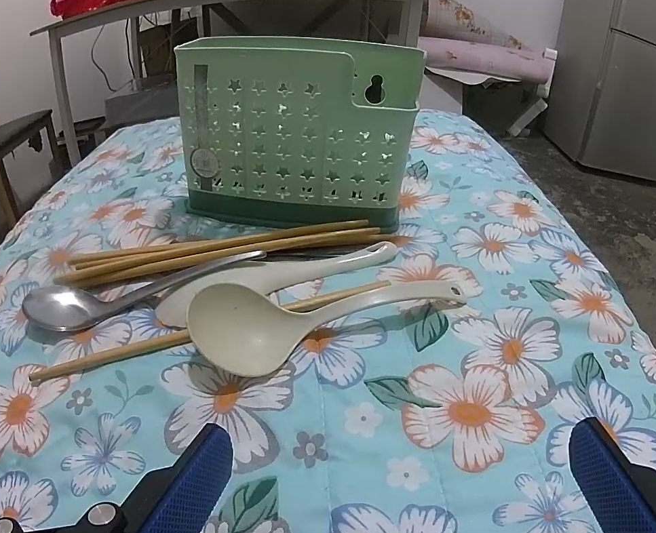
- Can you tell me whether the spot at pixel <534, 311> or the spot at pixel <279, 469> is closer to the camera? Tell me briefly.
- I'd say the spot at pixel <279, 469>.
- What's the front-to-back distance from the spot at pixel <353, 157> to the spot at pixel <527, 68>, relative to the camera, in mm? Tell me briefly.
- 1445 mm, approximately.
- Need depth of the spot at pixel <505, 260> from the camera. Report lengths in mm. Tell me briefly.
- Close to 292 mm.
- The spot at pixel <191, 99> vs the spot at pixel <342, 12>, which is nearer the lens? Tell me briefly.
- Looks like the spot at pixel <191, 99>.
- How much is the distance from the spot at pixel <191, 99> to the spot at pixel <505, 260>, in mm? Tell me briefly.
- About 263 mm.
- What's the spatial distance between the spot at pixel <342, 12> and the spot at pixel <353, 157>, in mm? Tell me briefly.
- My estimate is 1803 mm.
